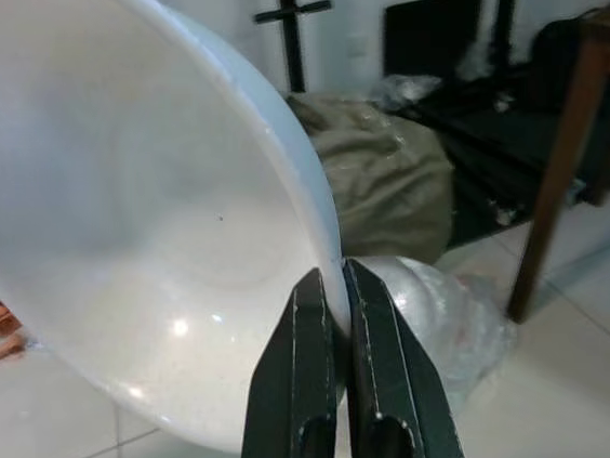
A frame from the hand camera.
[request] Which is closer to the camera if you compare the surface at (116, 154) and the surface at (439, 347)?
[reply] Closer: the surface at (116, 154)
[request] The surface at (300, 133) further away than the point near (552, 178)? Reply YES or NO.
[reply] NO
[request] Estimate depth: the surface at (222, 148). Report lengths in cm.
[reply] That's 12.3 cm.
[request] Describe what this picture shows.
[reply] A dark gripper holds the rim of a large white dish above a pale tiled floor, with a clear plastic bag, a bulky olive-brown bag or cloth and dark items in the blurry background.
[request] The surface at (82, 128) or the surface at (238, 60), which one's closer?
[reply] The closer one is the surface at (238, 60).
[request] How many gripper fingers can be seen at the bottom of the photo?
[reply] There are two gripper fingers.
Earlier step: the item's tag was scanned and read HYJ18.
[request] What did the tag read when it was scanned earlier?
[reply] The tag read HYJ18.
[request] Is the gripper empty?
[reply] No, it is holding something by the rim.
